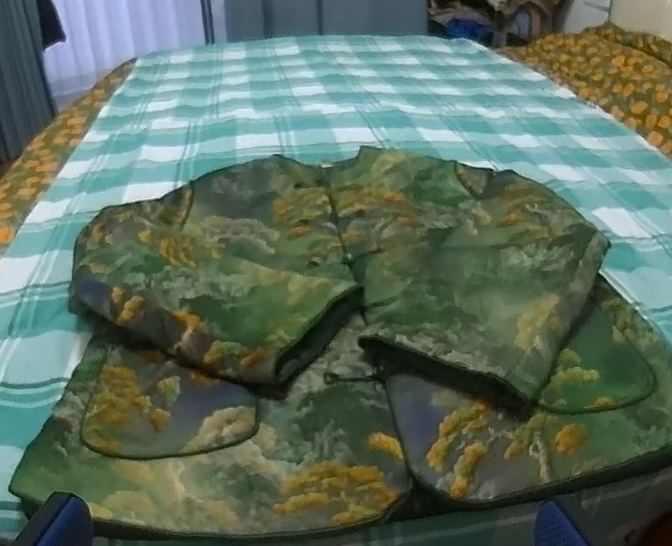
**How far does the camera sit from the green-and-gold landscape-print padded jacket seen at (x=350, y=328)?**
Close to 46.7 cm.

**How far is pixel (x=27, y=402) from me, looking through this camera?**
The depth is 42.5 cm.

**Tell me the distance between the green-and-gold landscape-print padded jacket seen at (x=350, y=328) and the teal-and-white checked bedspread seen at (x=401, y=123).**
The distance is about 68.7 cm.

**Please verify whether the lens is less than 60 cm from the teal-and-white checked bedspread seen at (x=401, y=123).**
no

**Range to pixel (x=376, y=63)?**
It's roughly 154.1 cm from the lens.

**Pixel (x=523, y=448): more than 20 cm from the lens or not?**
yes

